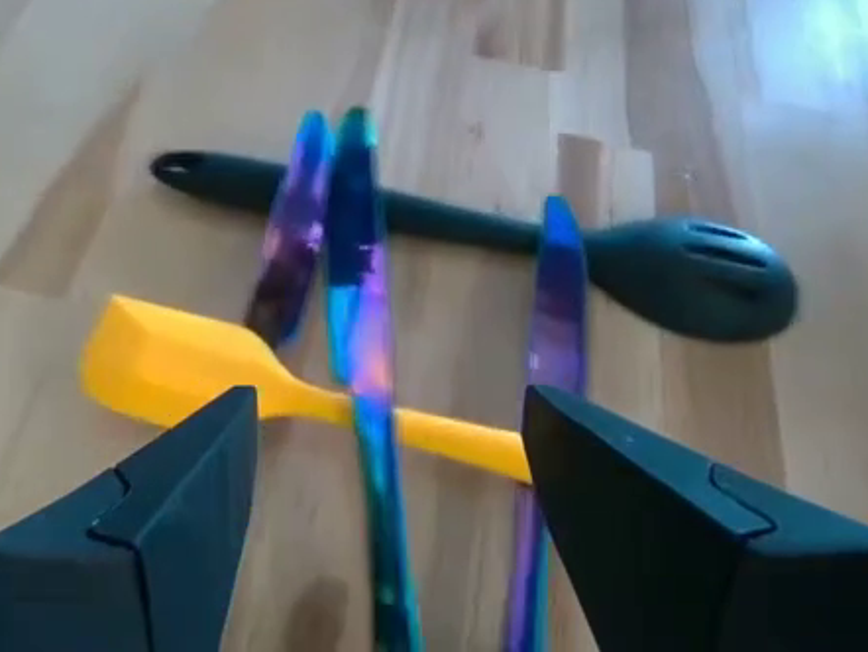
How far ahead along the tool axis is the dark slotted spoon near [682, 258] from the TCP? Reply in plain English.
The approach-axis offset between the TCP and the dark slotted spoon near [682, 258] is 14.1 cm.
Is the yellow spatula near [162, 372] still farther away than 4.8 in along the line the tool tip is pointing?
no
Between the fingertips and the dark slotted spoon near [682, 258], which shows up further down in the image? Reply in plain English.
The fingertips are further down in the image.
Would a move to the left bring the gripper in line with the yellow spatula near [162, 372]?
yes
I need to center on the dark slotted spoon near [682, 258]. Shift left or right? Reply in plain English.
In the photo, the dark slotted spoon near [682, 258] is found to the right of the gripper.
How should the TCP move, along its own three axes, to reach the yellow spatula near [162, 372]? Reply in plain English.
The TCP reaches the yellow spatula near [162, 372] after a tool-frame translation of 6.7 cm left, 3.6 cm down and 8.3 cm forward.
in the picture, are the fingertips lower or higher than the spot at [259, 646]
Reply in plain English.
In the picture, the fingertips appear higher than the spot at [259, 646].
